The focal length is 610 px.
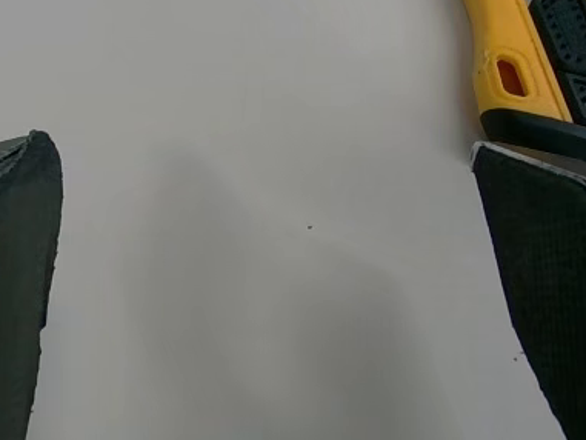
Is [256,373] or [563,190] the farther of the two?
[256,373]

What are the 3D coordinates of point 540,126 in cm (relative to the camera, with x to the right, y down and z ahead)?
(5.0, -1.9, 12.8)

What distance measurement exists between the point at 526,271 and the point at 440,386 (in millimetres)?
32

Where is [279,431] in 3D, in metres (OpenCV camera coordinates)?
(-0.003, 0.038, 0.110)

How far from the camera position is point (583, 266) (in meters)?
0.073

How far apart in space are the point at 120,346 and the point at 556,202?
0.265 ft

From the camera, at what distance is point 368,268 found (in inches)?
4.94

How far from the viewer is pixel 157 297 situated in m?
0.121

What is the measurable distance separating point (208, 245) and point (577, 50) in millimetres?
91

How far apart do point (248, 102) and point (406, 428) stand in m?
0.079

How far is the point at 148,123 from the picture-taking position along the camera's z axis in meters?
0.141

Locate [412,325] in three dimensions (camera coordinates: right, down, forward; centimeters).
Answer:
(2.2, 1.9, 11.6)

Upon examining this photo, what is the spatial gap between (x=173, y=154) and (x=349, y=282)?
1.92 inches

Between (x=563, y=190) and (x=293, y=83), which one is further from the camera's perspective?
(x=293, y=83)

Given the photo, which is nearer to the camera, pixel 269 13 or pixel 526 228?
pixel 526 228

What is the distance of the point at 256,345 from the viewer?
0.117 m

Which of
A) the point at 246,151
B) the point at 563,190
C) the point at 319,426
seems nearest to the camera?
the point at 563,190

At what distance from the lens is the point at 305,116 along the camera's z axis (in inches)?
5.50

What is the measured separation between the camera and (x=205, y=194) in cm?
13.1

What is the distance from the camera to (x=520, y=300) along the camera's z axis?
0.088 metres

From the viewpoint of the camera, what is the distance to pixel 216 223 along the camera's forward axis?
5.05 inches

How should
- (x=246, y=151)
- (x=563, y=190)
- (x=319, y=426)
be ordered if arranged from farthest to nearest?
(x=246, y=151) → (x=319, y=426) → (x=563, y=190)

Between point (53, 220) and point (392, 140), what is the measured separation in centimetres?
7.5
